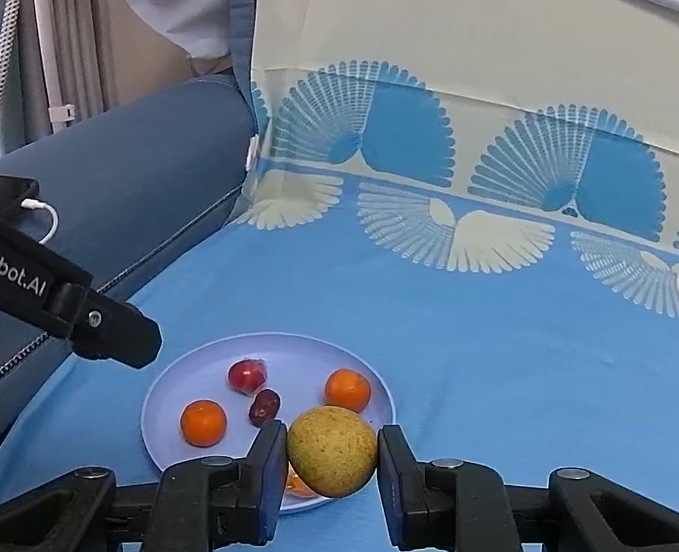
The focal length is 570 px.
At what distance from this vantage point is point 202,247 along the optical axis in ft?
2.227

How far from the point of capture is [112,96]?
115.0 centimetres

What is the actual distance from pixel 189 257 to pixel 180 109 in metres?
0.219

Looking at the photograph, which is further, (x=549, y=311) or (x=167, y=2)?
(x=167, y=2)

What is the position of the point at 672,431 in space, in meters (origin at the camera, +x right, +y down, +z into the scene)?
(0.299, 0.135, 0.434)

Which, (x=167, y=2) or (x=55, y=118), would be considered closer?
(x=167, y=2)

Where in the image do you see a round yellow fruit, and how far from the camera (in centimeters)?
(333,448), 12.3 centimeters

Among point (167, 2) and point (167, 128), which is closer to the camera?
point (167, 128)

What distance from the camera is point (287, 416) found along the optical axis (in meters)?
0.454

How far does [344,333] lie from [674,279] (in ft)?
1.440

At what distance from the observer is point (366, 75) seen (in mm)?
755

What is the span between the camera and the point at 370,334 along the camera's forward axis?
0.566m

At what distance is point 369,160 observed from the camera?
79.3cm

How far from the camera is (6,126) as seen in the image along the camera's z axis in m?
0.891

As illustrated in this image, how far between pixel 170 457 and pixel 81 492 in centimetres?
35.0

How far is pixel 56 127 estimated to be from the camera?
0.910 m

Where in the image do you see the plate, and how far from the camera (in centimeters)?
(217, 372), 49.0 centimeters

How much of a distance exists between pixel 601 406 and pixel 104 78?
1.127 metres

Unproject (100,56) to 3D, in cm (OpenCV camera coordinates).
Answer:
(-50.9, -47.6, 108.6)
